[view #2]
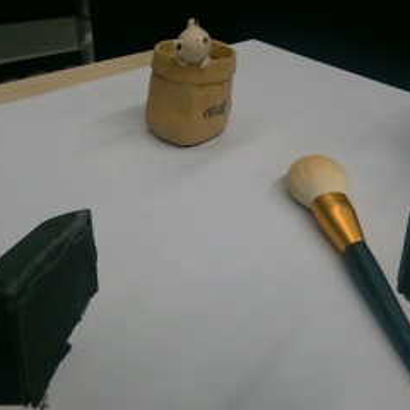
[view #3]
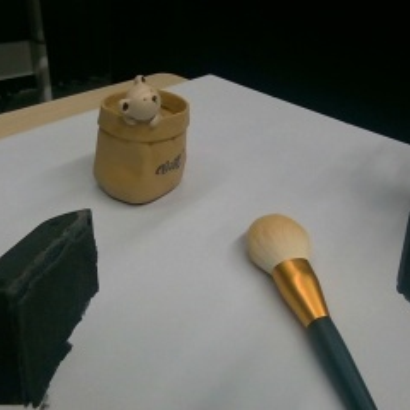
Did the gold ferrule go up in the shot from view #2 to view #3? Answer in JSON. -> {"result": "no"}
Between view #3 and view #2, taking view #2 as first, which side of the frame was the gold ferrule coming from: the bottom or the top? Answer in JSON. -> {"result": "the top"}
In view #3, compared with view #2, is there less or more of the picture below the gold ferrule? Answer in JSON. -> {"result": "less"}
